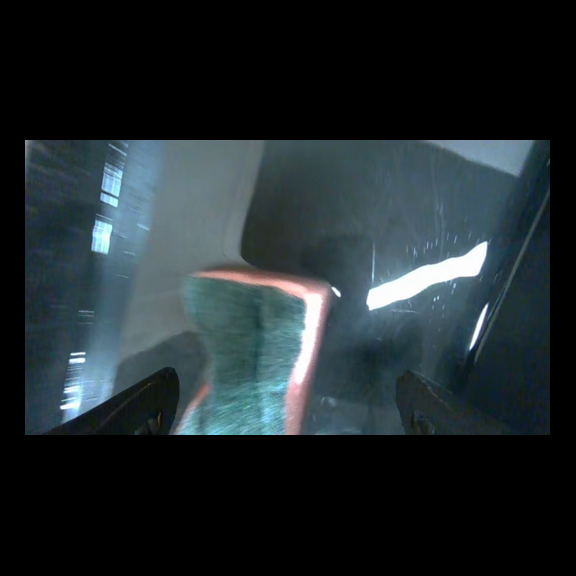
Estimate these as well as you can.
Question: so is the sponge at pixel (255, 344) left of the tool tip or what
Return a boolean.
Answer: true

